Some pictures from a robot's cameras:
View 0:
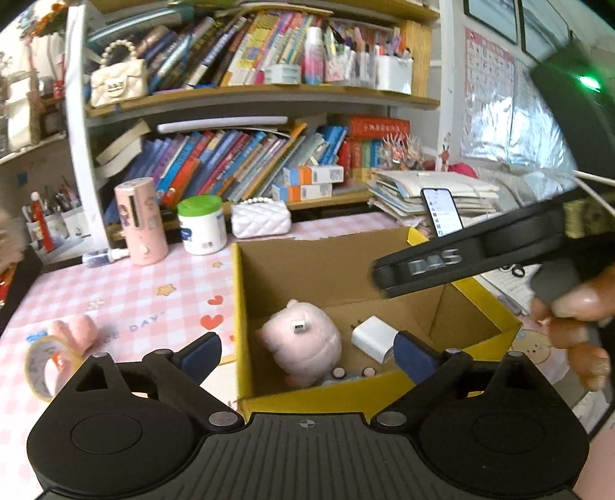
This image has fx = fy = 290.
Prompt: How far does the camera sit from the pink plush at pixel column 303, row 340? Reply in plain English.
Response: 26.6 centimetres, roughly.

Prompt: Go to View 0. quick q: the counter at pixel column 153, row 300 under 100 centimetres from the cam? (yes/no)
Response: yes

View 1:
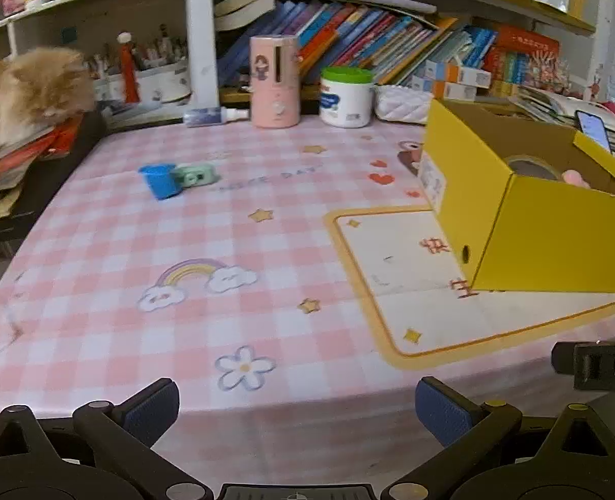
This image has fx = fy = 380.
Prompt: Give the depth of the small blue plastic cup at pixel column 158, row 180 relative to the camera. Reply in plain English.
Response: 42.0 centimetres from the camera.

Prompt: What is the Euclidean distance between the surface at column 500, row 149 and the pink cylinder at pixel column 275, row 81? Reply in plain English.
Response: Roughly 36.8 centimetres.

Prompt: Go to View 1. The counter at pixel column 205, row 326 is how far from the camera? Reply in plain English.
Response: About 28.4 centimetres.

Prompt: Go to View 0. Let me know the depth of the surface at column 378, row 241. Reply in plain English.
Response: Its depth is about 37.5 centimetres.

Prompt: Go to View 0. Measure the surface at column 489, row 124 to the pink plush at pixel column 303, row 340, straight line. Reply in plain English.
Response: It's about 154.7 centimetres.

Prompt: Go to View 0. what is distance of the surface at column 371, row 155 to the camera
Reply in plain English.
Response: 84.1 centimetres.

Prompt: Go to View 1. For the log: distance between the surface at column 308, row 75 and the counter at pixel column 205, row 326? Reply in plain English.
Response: Roughly 63.9 centimetres in a straight line.

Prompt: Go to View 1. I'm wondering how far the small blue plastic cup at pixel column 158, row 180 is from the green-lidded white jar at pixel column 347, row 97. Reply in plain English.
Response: Approximately 36.3 centimetres.

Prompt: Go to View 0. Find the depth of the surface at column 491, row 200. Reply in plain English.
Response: That's 60.0 centimetres.

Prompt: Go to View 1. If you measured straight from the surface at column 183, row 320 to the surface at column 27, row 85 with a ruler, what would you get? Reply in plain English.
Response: I get 49.5 centimetres.

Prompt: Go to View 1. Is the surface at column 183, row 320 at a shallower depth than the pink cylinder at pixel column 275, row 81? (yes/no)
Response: yes

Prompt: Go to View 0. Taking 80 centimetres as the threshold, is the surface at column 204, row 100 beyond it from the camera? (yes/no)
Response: no

